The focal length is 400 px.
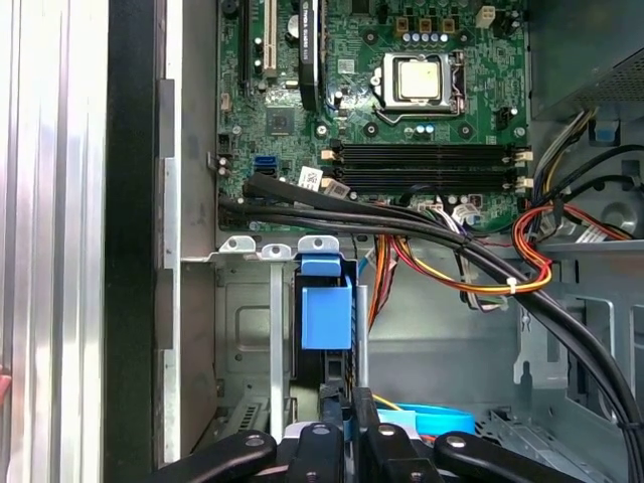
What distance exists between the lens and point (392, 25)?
314 millimetres

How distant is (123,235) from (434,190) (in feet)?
0.738

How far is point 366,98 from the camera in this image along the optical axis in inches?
12.31

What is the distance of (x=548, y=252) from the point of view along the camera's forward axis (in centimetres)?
28.4

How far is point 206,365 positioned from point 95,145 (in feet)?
0.666

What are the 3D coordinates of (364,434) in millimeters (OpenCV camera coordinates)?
(12, 53, 112)

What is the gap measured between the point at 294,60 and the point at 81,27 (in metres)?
0.183

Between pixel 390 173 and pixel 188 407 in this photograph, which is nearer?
pixel 188 407

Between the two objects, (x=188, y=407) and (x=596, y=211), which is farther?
(x=596, y=211)

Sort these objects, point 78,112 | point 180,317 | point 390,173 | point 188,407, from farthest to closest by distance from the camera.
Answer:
point 78,112 > point 390,173 > point 188,407 > point 180,317

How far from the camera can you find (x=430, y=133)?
0.309 m

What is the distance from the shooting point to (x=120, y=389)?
0.148 meters

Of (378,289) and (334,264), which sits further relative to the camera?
(378,289)

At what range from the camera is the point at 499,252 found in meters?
0.311

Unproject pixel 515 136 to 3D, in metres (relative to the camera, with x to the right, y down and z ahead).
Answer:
(0.153, -0.087, 0.313)

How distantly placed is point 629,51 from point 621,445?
8.72 inches

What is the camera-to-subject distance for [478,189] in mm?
309

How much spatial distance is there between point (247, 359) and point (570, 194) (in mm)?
291

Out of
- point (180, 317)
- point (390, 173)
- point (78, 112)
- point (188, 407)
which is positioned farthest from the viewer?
point (78, 112)

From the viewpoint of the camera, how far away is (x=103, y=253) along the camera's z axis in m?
0.150

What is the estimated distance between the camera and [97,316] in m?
0.322

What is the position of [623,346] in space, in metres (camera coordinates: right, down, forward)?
(0.165, 0.055, 0.216)

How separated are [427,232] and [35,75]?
0.339 metres
